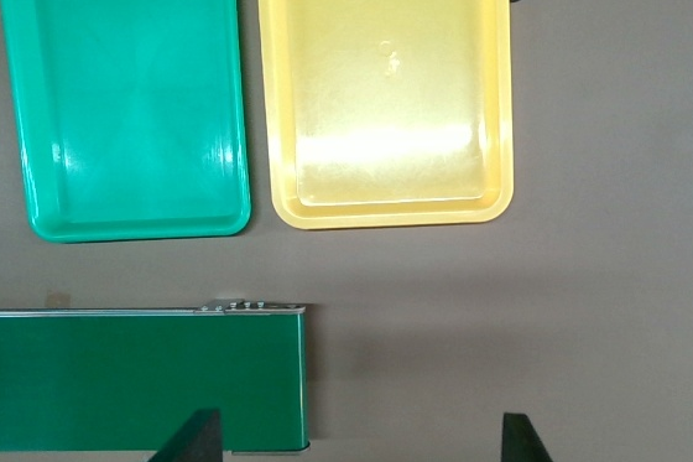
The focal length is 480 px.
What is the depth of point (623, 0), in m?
0.522
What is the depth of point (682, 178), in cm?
54.0
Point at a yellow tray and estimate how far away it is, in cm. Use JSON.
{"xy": [387, 42], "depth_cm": 53.0}
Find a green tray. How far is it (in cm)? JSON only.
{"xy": [124, 36], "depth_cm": 53.4}
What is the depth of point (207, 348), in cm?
50.0
